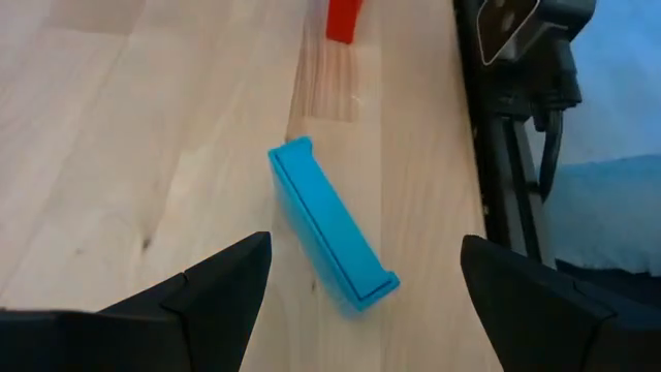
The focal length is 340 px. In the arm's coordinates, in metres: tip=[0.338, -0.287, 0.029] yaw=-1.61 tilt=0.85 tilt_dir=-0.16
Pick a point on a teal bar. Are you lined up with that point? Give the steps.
Teal bar: pixel (331, 224)
Where the gripper would land if lowered straight down: (364, 247)
Error right in the image ≈ -0.011 m
Error up in the image ≈ 0.007 m
Image right, in the arm's axes = (cos(yaw), sin(yaw)) = (cos(-1.61), sin(-1.61)) = (-0.039, -0.999)
Image up, in the arm's axes = (-sin(yaw), cos(yaw)) = (0.999, -0.039)
Move = error right · image right + error up · image up = -0.011 · (-0.039, -0.999) + 0.007 · (0.999, -0.039) = (0.007, 0.011) m
Goal = tip + move = (0.338, -0.287) + (0.007, 0.011) = (0.345, -0.276) m
Length of the move = √(0.007² + 0.011²) = 0.013 m
Lined up (within 0.02 m)? 0.013 < 0.02, so yes
